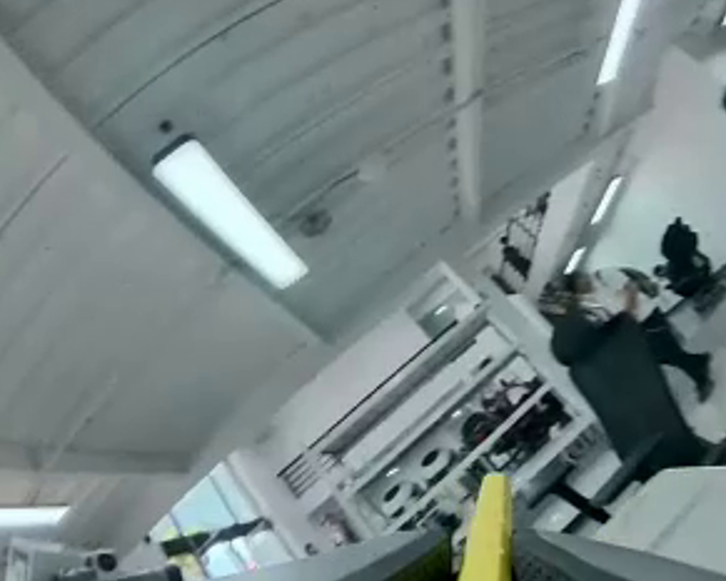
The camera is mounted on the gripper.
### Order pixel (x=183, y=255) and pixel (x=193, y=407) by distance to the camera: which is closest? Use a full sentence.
Of pixel (x=183, y=255) and pixel (x=193, y=407), the camera is closer to pixel (x=183, y=255).

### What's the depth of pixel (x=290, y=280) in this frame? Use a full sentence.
In this image, the depth of pixel (x=290, y=280) is roughly 8.1 feet.

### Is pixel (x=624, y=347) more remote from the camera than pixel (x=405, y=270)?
no

